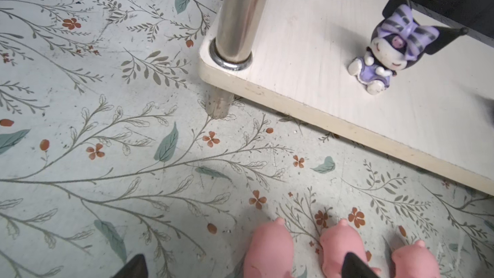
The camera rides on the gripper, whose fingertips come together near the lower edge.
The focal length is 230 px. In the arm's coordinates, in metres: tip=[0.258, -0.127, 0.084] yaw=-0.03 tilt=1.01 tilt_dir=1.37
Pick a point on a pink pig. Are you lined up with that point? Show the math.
Pink pig: at (269, 255)
Where the gripper would land if lowered straight down: (213, 272)
Offset right in the picture ≈ 0.032 m
Offset up in the picture ≈ 0.009 m
Picture right, in the arm's axes = (cos(yaw), sin(yaw)) = (cos(-0.03), sin(-0.03)) = (1.000, -0.030)
Picture up, in the arm's axes = (-sin(yaw), cos(yaw)) = (0.030, 1.000)
Move = offset right * picture right + offset up * picture up = 0.032 * (1.000, -0.030) + 0.009 * (0.030, 1.000) = (0.032, 0.008) m
Goal = tip + move = (0.258, -0.127) + (0.032, 0.008) = (0.290, -0.119) m
Length of the move = sqrt(0.032^2 + 0.008^2) = 0.033 m
Lined up (within 0.02 m)? 0.033 >= 0.02, so no
